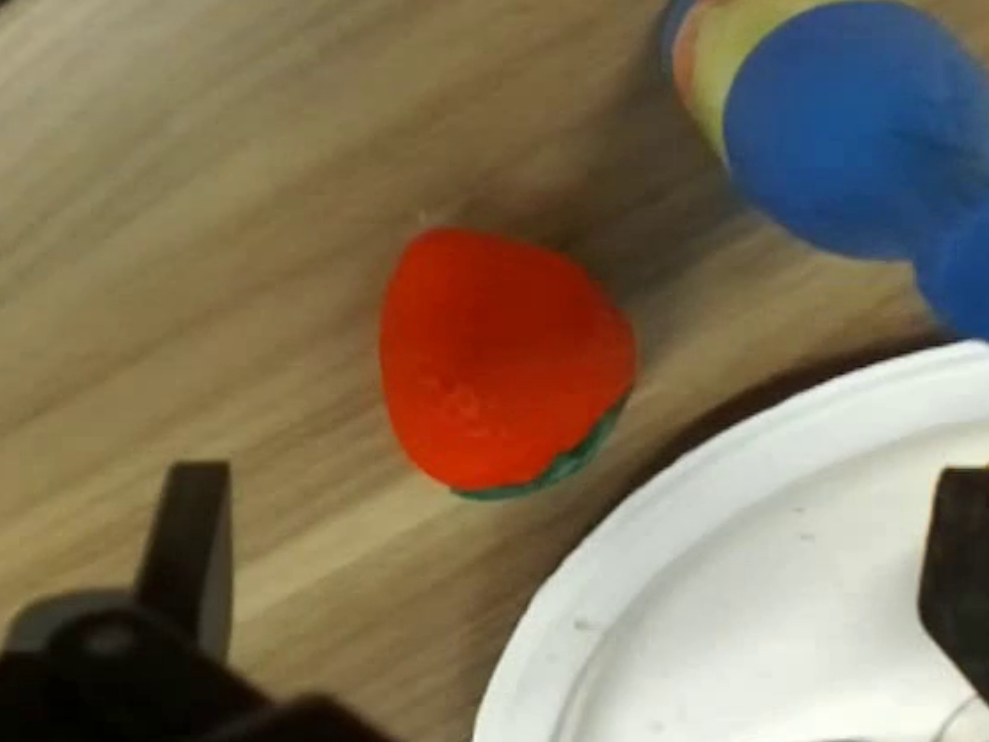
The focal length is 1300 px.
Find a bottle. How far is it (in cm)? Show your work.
Position in the image: (833, 86)
Edge pixels: (825, 249), (952, 36)
Size in the image = sqrt((952 - 825)^2 + (249 - 36)^2) = 248 px
True size: about 2.9 cm
Distance = focal length * true size / size in the image = 1300 * 2.9 / 248 = 15.2 cm
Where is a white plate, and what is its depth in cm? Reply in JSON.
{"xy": [723, 639], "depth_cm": 27.8}
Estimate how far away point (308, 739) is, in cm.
9.4
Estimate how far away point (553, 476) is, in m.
0.223
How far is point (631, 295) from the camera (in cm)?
24.8
